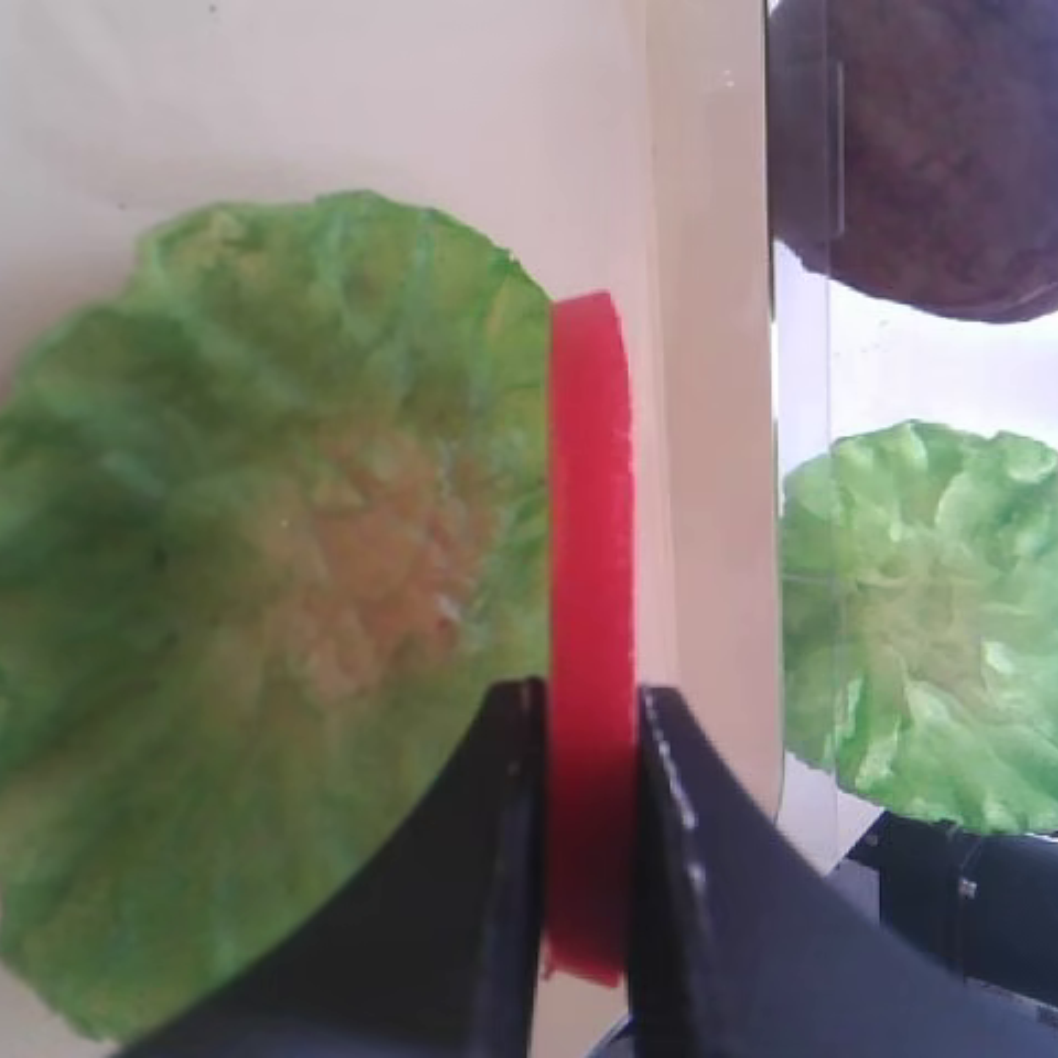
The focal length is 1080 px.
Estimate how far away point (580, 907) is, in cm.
10.0
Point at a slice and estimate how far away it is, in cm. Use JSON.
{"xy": [591, 640], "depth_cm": 9.9}
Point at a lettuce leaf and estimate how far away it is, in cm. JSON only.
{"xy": [232, 596], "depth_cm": 14.4}
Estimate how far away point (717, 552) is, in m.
0.26
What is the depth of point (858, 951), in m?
0.07
